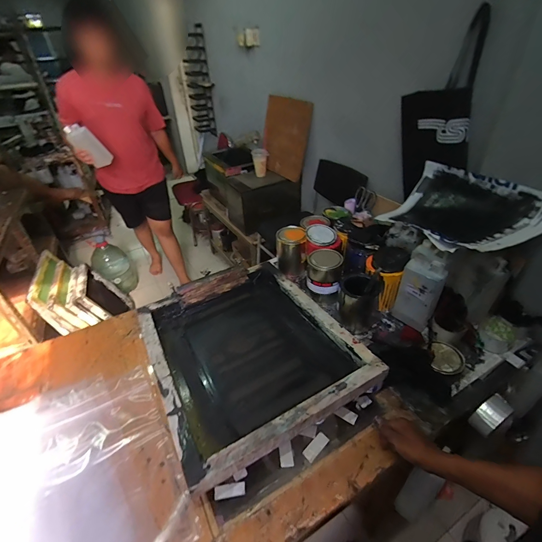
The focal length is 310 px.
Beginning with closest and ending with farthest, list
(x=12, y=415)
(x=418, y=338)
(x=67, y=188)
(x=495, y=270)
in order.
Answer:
(x=12, y=415)
(x=495, y=270)
(x=418, y=338)
(x=67, y=188)

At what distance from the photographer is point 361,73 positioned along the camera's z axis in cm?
99.5

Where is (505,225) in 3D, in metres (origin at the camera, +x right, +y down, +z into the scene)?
(0.674, -0.131, 0.886)

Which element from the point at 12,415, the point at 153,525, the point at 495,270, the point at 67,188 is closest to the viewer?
the point at 153,525

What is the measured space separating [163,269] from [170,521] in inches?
77.39

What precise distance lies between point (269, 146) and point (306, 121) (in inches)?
9.90

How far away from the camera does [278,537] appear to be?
53.2cm

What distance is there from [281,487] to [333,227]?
2.496 feet

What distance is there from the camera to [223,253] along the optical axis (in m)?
2.248

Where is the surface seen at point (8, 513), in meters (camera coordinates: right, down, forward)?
(-0.517, 0.478, 0.606)

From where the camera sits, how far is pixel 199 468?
553 millimetres

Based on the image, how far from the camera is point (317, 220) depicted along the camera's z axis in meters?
1.084

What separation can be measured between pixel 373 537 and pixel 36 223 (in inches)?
100.25

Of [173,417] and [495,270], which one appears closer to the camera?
[173,417]

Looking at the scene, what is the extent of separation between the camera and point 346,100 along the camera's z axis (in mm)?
1108

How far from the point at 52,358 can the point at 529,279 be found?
129.2 cm

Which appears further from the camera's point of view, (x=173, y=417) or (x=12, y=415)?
(x=12, y=415)

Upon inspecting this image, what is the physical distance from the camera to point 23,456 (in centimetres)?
65.9

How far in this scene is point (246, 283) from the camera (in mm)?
1011

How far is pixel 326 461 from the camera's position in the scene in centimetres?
60.8

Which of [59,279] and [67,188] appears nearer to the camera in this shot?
[59,279]

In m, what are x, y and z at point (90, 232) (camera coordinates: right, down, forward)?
(-1.490, -0.313, 2.536)

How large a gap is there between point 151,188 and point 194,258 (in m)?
0.790
